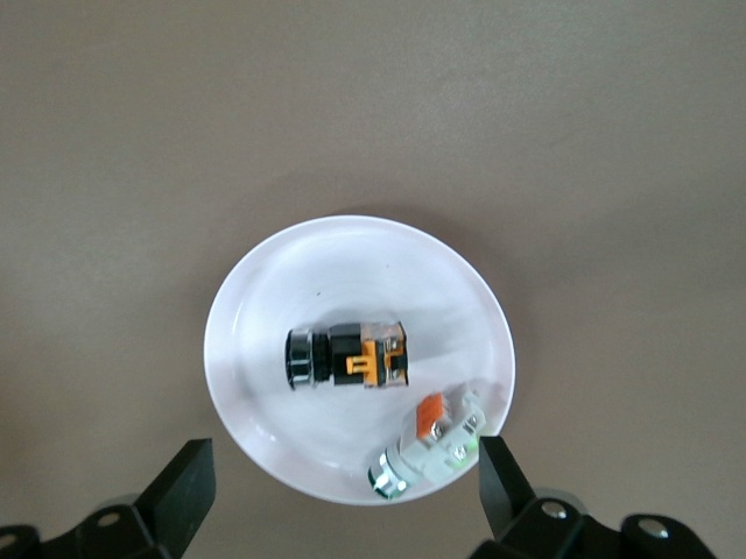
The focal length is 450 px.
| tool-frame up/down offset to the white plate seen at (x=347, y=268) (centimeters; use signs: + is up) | 6 |
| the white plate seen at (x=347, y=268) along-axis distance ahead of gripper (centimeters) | 11 |
